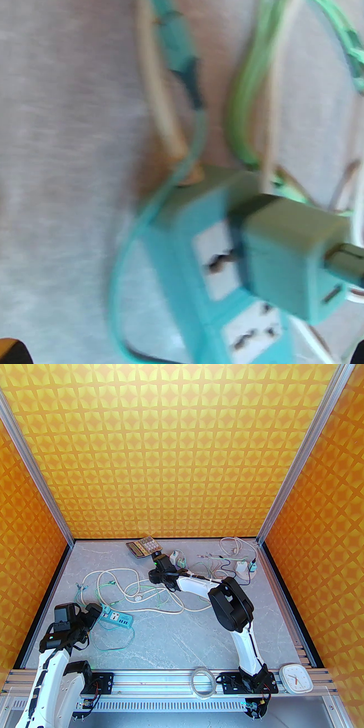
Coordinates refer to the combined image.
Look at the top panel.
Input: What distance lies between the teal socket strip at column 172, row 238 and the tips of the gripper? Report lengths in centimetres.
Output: Roughly 5.4cm
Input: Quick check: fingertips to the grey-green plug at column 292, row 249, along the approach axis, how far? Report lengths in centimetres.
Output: Roughly 3.7cm
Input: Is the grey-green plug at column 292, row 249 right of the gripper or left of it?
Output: Right
